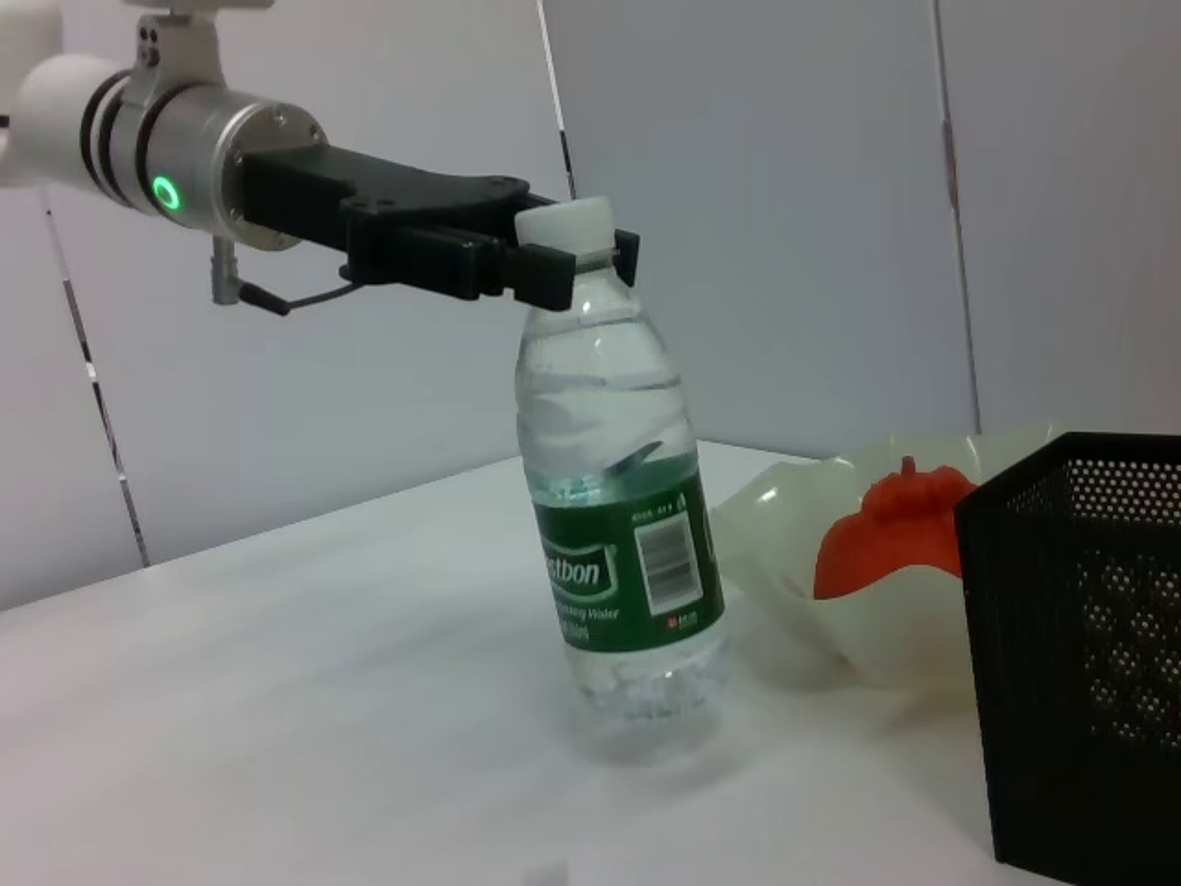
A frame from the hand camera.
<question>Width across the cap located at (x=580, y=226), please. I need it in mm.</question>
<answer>17 mm</answer>
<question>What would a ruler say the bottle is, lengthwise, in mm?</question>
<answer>184 mm</answer>
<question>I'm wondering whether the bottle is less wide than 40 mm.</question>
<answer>nope</answer>
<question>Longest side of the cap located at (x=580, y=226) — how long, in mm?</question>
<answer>32 mm</answer>
